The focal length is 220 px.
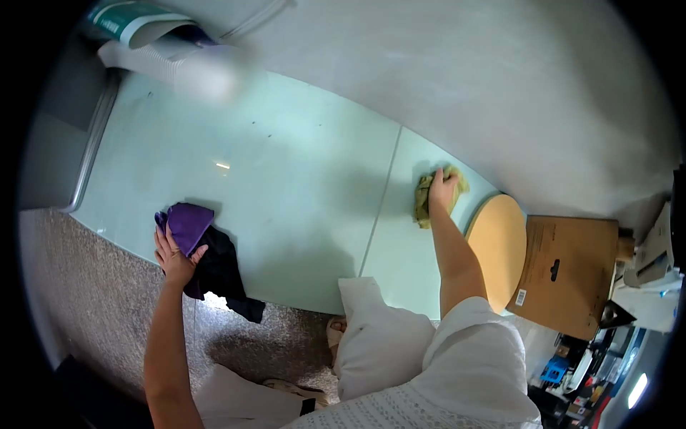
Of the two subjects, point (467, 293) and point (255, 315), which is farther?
point (255, 315)

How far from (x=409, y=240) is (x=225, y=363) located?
642 millimetres

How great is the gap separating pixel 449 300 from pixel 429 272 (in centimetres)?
24.8

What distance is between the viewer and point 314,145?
0.451m

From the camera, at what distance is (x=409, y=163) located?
538 mm

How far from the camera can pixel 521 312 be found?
669 millimetres

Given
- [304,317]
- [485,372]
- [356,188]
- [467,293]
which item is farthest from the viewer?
[304,317]

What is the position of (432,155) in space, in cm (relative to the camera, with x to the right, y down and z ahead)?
(21.4, -18.0, 56.2)

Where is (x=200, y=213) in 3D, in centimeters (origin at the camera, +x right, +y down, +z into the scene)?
(-29.1, -1.3, 34.3)

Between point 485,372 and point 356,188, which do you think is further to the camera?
point 356,188

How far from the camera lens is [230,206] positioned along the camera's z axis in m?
0.396

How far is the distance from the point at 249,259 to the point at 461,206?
22.96 inches

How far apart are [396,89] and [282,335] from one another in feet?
2.172

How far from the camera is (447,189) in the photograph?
0.511 metres

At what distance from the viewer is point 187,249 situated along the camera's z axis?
0.318 meters

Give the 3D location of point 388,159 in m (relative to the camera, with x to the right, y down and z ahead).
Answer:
(0.083, -0.146, 0.511)

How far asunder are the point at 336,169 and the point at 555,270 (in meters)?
0.914

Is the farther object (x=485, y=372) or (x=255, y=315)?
(x=255, y=315)

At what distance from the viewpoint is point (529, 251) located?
728 mm

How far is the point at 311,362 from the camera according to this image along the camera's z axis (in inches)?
21.66

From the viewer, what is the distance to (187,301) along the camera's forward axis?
427mm

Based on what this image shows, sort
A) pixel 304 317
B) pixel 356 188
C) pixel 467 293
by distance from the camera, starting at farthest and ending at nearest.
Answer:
pixel 304 317 → pixel 356 188 → pixel 467 293

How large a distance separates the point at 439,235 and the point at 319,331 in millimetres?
414
